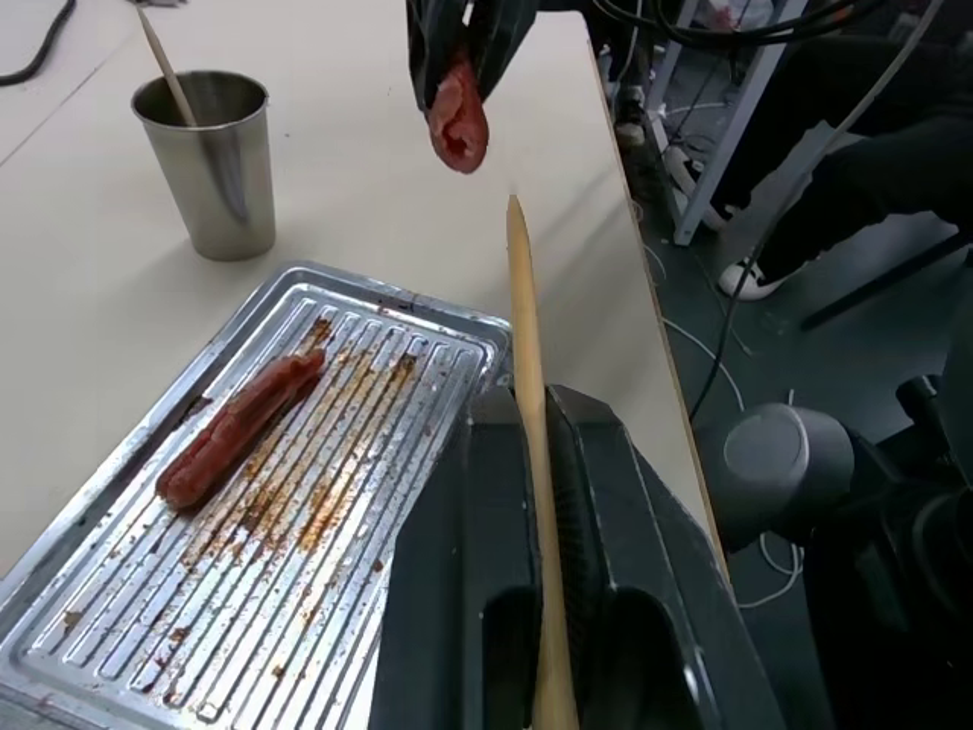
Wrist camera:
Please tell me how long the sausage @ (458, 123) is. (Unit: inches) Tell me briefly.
The physical length of the sausage @ (458, 123) comes to roughly 1.1 in.

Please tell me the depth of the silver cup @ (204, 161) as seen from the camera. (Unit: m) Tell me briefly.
The silver cup @ (204, 161) sits 0.296 m from the camera.

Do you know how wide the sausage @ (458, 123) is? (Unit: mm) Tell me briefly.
The real width of the sausage @ (458, 123) is roughly 17 mm.

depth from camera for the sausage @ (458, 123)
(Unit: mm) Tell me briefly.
The sausage @ (458, 123) appears at a camera distance of 172 mm.

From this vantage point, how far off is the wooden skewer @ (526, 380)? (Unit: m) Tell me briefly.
The distance between the lens and the wooden skewer @ (526, 380) is 0.097 m.

